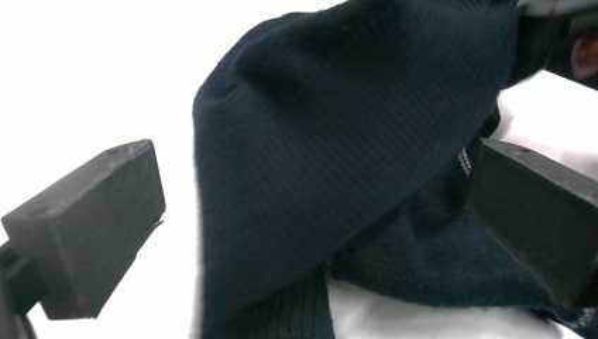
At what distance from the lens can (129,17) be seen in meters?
0.317

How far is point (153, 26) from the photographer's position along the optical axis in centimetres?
31.1

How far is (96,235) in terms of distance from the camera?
0.061 m

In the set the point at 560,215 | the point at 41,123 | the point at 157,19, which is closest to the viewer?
the point at 560,215

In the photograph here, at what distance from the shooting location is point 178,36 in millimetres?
304

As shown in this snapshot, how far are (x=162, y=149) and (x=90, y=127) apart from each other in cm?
4.7

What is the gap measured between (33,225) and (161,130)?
151 millimetres

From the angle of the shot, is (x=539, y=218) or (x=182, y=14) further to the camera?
(x=182, y=14)

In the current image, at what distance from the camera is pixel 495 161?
0.075 m

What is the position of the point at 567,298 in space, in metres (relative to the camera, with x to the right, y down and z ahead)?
(0.053, 0.025, 0.060)

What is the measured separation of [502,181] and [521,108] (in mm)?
326

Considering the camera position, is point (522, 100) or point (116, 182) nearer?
point (116, 182)

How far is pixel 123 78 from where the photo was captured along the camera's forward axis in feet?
0.749

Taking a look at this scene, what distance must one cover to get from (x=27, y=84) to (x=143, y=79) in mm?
70

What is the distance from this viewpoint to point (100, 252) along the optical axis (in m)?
0.062

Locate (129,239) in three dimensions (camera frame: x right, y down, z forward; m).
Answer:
(-0.040, 0.016, 0.071)

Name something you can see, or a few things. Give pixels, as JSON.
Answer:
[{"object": "garment", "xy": [339, 141]}]

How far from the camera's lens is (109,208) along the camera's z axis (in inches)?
2.52
